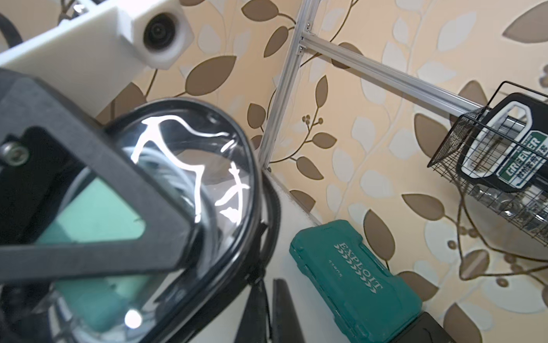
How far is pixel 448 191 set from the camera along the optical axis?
0.546 metres

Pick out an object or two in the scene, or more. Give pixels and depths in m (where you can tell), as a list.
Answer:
- teal plug adapter (94, 216): 0.095 m
- white cable (167, 179)

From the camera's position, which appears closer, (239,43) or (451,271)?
(451,271)

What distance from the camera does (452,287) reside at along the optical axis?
1.868ft

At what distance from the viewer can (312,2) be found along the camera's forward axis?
2.245 feet

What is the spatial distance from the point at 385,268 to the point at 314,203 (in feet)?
0.786

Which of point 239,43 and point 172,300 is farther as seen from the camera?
point 239,43

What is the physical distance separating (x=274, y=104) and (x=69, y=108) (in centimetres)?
76.8

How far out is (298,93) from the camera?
0.786 metres

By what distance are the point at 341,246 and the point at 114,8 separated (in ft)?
2.008

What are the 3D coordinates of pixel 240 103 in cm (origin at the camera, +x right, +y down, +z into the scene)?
(-9.8, -18.8, 75.1)

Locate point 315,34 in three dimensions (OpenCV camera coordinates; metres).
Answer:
(0.117, -0.359, 0.710)

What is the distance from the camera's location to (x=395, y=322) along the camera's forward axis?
51.9 centimetres

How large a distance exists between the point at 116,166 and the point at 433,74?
1.994 feet

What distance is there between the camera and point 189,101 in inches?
4.50

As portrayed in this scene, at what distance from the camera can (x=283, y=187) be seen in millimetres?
880

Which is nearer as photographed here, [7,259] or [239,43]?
[7,259]

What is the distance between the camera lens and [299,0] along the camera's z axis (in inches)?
27.03
